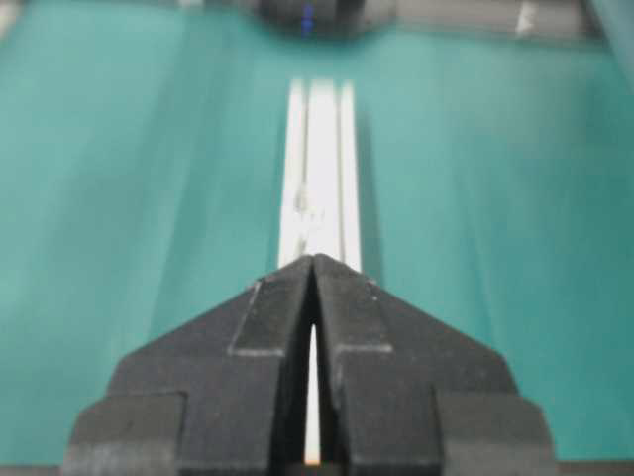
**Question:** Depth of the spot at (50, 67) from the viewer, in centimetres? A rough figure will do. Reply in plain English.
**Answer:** The distance from the camera to the spot at (50, 67) is 57 centimetres.

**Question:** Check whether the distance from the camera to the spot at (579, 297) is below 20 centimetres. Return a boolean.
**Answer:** false

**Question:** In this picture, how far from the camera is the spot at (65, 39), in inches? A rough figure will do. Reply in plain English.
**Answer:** The camera is separated from the spot at (65, 39) by 24 inches.

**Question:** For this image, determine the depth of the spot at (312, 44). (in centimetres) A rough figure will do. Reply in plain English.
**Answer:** The spot at (312, 44) has a depth from the camera of 64 centimetres.

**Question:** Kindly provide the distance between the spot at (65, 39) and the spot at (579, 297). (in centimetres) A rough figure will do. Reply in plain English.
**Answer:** Going straight from the spot at (65, 39) to the spot at (579, 297) covers 50 centimetres.

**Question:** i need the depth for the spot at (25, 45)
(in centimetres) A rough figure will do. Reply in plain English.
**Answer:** The distance from the camera to the spot at (25, 45) is 59 centimetres.

